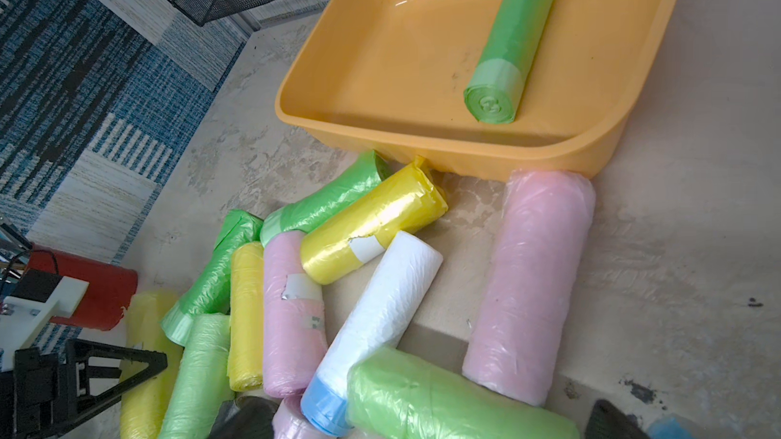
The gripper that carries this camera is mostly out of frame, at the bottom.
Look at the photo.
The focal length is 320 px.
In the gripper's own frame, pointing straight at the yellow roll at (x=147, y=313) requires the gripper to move down.
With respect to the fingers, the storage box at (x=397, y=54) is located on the left.
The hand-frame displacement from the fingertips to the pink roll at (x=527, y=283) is 2.3 inches to the right, 0.8 inches down and 4.0 inches forward.
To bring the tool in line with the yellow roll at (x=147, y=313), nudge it left.
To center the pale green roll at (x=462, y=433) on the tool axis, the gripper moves 0.7 inches to the right and 3.2 inches down.
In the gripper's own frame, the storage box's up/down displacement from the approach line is 4.0 inches up.
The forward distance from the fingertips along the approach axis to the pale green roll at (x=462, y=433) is 2.1 inches.
